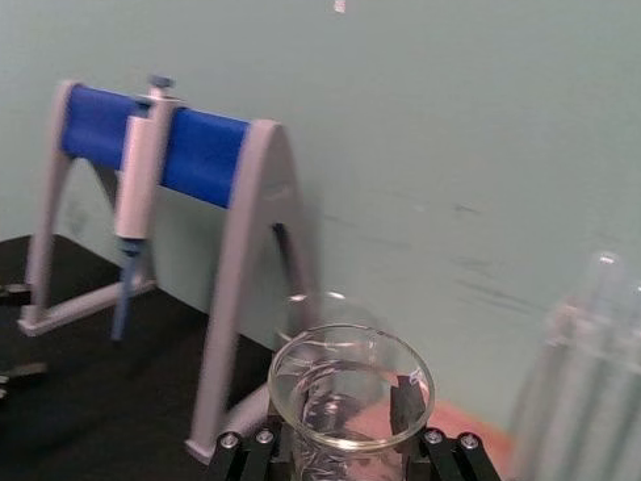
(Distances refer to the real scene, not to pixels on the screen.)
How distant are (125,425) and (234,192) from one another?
9.45 inches

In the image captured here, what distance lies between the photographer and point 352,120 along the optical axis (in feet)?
1.438

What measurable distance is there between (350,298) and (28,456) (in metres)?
0.294

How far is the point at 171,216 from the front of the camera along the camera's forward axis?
25.11 inches

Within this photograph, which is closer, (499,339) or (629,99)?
(629,99)

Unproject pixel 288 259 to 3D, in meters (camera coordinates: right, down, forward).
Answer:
(-0.028, 0.017, 0.455)

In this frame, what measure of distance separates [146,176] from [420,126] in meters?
0.227

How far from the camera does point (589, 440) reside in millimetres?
383

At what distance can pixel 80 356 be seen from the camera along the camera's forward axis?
54.5cm

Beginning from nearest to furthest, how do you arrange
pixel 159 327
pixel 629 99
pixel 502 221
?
1. pixel 629 99
2. pixel 502 221
3. pixel 159 327

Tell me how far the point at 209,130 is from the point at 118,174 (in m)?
0.235

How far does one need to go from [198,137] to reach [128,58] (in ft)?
0.856

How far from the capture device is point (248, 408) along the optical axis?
47.1 cm

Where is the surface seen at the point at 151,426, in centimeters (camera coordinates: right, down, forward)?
(-15.1, 16.6, 46.2)

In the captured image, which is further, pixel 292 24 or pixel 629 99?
pixel 292 24

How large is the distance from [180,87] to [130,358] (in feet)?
0.973

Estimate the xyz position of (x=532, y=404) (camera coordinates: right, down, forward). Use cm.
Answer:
(16.3, 12.6, 39.8)

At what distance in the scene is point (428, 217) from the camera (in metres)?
0.419

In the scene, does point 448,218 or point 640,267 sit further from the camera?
point 448,218

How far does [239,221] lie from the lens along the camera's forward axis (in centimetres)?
38.7

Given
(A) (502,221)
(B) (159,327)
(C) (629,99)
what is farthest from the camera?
(B) (159,327)

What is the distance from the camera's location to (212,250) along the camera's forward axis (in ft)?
1.995

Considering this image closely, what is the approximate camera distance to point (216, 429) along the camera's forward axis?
0.424m
